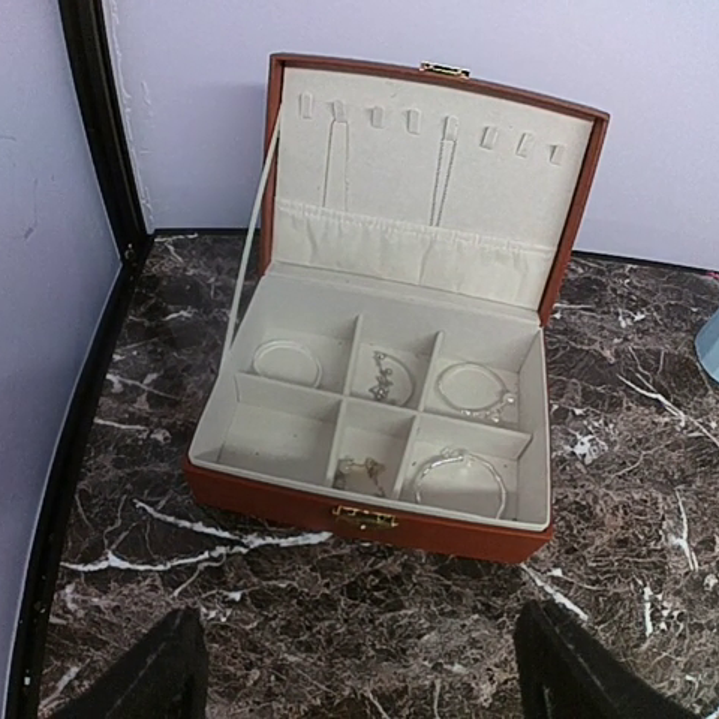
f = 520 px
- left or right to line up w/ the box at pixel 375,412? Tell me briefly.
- I'm going with right.
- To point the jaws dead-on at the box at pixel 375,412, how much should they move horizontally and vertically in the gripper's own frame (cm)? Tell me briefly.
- You'd move 1.3 cm to the right and 9.2 cm down.
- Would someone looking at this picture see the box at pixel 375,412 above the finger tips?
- Yes.
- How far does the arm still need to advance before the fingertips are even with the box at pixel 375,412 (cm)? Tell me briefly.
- I'd say 25.3 cm.
